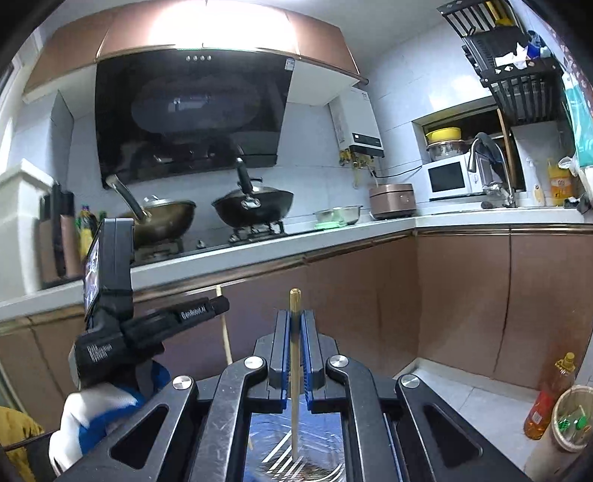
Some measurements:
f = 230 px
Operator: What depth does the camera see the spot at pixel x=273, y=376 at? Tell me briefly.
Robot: Roughly 6.9 centimeters.
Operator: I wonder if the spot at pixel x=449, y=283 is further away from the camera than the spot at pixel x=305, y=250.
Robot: Yes.
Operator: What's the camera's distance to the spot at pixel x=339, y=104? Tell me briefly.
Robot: Somewhere near 134.2 centimeters.
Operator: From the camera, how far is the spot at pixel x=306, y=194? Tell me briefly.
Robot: Depth: 133.0 centimeters.
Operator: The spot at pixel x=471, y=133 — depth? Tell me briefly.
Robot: Close to 108.5 centimeters.
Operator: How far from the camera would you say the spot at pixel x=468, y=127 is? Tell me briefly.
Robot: Looks like 109.2 centimeters.
